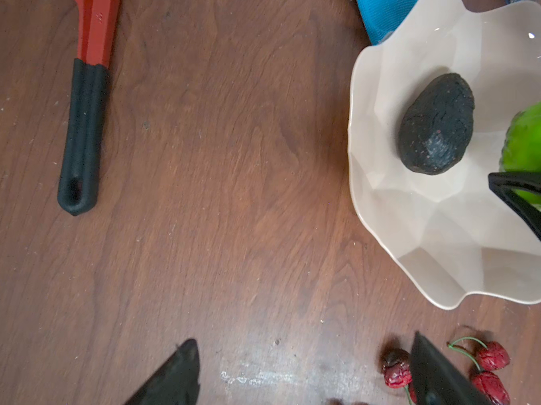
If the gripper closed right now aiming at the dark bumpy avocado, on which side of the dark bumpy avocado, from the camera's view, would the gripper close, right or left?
Left
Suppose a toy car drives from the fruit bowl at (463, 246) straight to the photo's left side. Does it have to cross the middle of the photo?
Yes
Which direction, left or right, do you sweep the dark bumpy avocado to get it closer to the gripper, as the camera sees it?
Left
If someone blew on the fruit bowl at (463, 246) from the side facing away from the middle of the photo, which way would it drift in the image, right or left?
Left
